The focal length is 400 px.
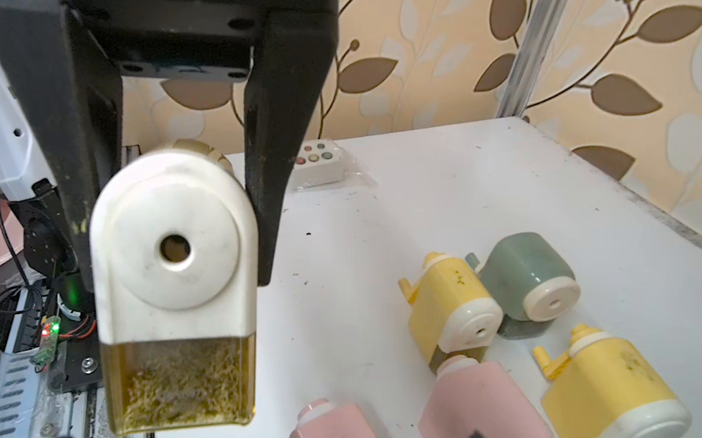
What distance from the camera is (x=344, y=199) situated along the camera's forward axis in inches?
22.92

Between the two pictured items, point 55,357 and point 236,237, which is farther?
point 55,357

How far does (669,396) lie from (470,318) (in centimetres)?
12.6

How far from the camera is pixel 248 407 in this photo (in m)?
0.114

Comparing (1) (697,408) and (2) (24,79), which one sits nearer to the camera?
(2) (24,79)

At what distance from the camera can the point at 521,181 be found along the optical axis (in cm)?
67.2

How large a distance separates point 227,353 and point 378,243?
41.4 cm

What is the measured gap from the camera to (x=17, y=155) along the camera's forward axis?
0.268 meters

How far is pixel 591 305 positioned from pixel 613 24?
1.392ft

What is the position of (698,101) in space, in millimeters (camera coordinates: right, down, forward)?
(421, -134, 607)

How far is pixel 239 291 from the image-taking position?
4.20 inches

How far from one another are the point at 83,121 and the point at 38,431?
319 mm

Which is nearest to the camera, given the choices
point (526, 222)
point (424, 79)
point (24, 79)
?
point (24, 79)

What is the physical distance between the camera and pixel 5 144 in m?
0.262

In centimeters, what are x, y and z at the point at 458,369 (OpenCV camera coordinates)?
(7.5, 10.2, 31.1)

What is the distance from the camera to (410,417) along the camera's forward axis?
1.168 feet

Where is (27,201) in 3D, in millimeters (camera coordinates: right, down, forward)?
(-256, -14, 279)

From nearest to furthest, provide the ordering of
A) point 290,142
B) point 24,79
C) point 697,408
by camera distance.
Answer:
1. point 24,79
2. point 290,142
3. point 697,408

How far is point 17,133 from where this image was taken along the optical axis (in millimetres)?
267

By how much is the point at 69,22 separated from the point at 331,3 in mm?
66

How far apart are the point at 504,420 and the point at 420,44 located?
1.979 feet

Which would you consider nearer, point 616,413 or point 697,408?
point 616,413

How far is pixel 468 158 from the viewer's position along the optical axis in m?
0.707
